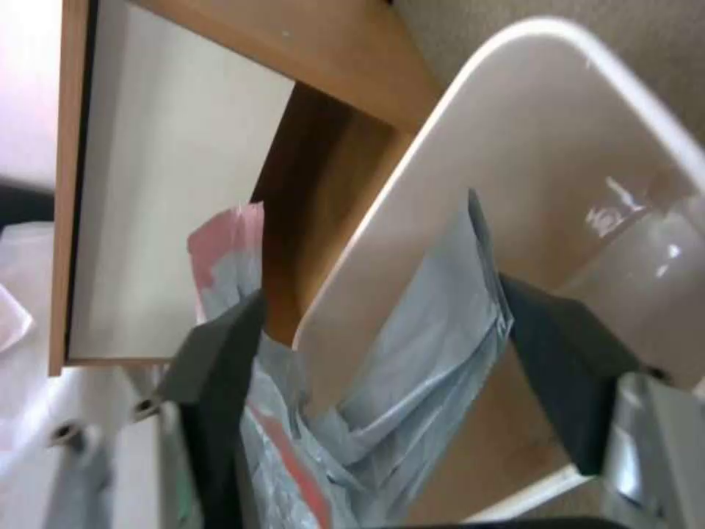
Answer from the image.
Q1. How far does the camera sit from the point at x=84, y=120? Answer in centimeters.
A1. 26.9 centimeters.

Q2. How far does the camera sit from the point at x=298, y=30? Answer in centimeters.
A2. 34.3 centimeters.

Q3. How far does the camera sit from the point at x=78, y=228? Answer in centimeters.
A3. 32.4 centimeters.

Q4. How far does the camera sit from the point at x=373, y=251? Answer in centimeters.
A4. 24.9 centimeters.

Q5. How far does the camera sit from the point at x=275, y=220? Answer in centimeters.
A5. 76.9 centimeters.

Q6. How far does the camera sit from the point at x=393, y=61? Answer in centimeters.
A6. 47.1 centimeters.

